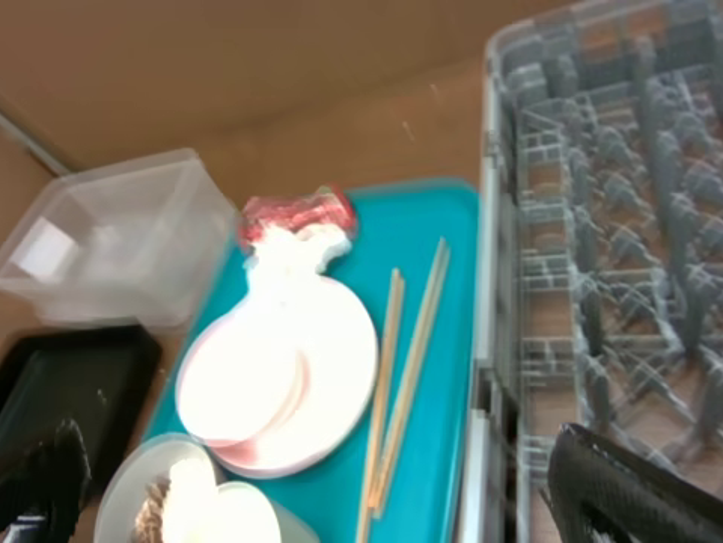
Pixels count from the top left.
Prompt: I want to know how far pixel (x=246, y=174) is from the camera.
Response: 68.2 cm, roughly.

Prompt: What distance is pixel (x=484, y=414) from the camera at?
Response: 26.3 cm, roughly.

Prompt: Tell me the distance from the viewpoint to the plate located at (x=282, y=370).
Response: Somewhere near 43.4 cm.

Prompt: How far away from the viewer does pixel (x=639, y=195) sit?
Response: The depth is 40.5 cm.

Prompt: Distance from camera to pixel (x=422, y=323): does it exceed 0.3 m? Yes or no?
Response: yes

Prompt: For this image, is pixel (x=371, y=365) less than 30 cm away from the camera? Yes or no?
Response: no

